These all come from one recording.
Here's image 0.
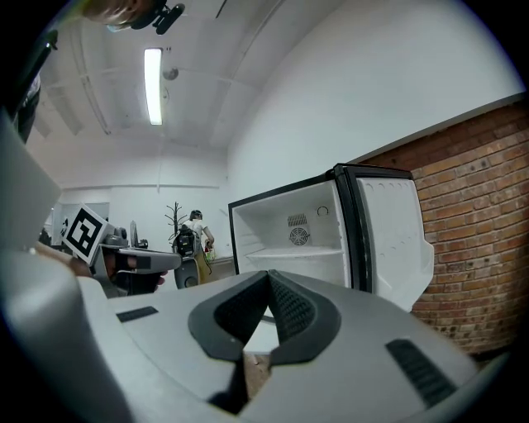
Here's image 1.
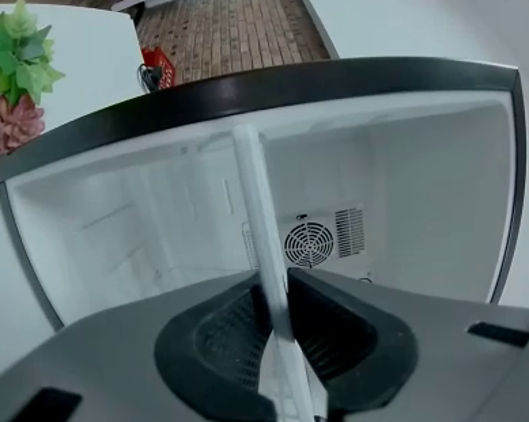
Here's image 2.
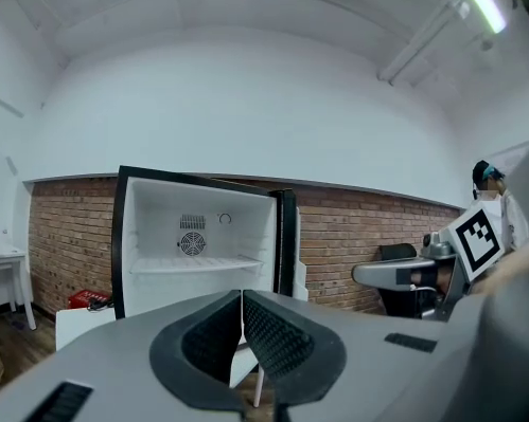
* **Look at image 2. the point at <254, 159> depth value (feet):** 3.1
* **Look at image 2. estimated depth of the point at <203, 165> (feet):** 2.9
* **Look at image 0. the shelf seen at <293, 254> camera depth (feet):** 1.3
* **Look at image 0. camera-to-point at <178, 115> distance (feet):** 5.3
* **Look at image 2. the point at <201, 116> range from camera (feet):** 2.9
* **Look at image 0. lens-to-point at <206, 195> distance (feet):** 7.8
